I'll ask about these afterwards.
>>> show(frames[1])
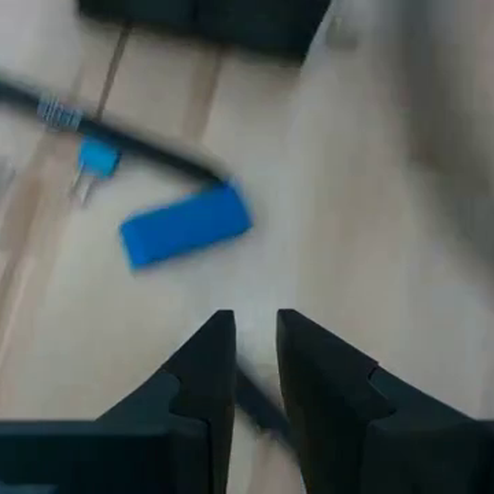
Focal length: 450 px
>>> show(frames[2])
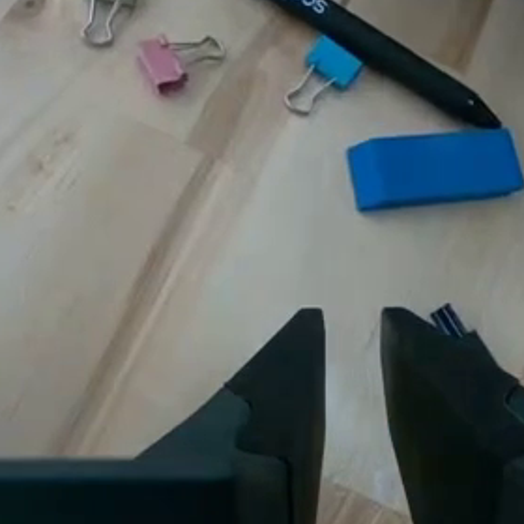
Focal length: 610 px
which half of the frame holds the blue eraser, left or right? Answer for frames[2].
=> Right
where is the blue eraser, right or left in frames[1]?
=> Left
